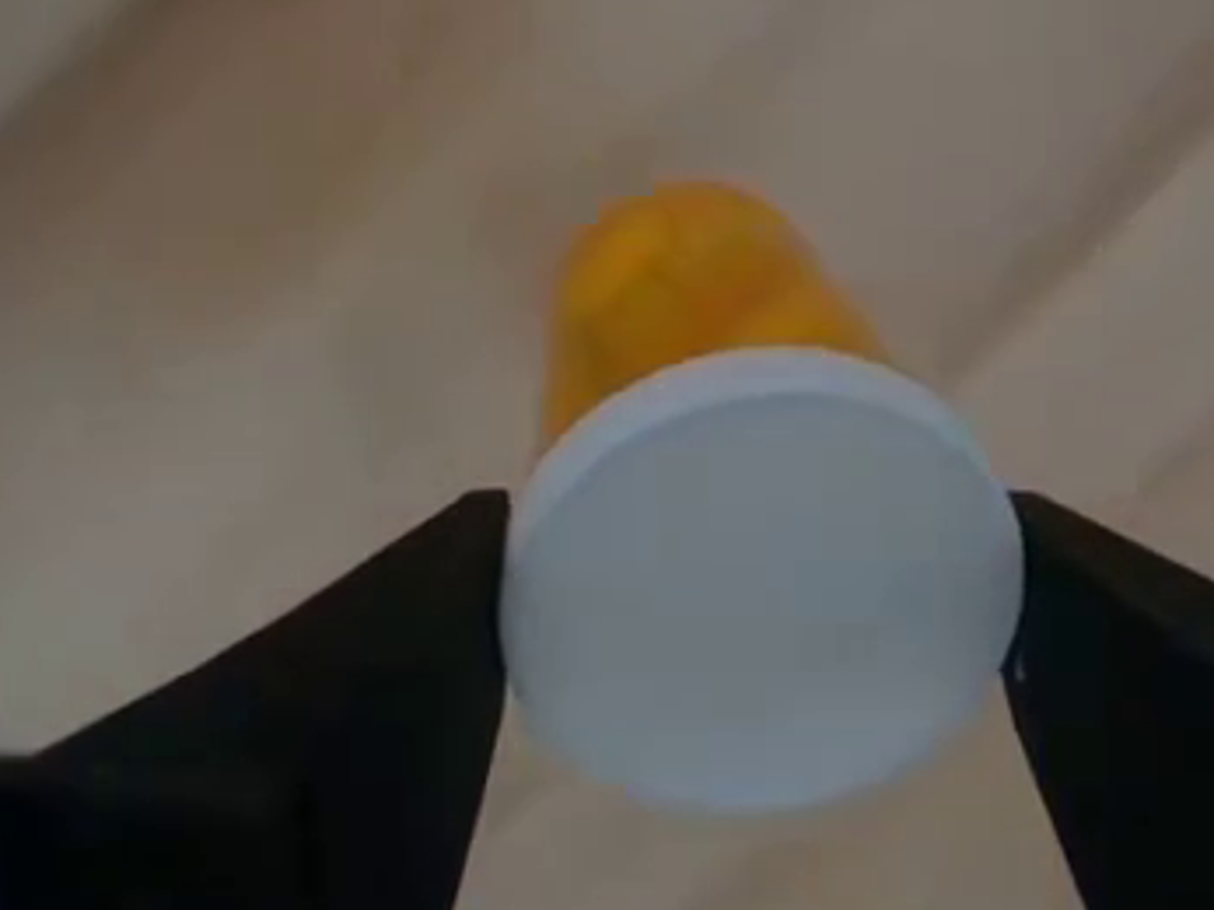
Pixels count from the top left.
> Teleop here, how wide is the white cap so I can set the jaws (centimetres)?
4.2 cm
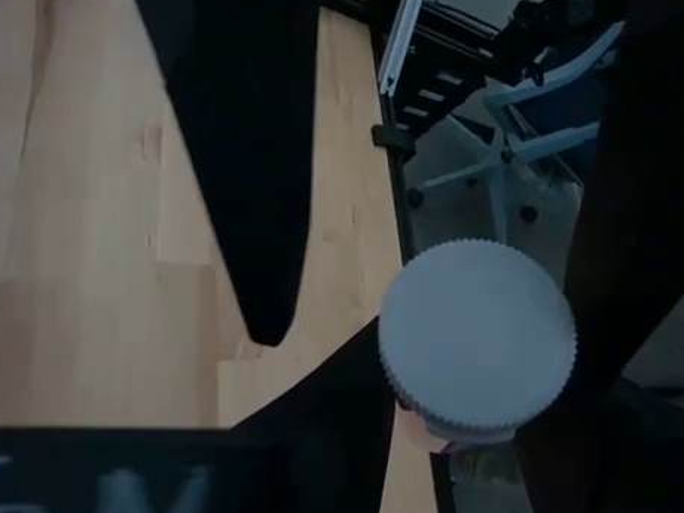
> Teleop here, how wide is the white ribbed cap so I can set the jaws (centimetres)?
2.8 cm
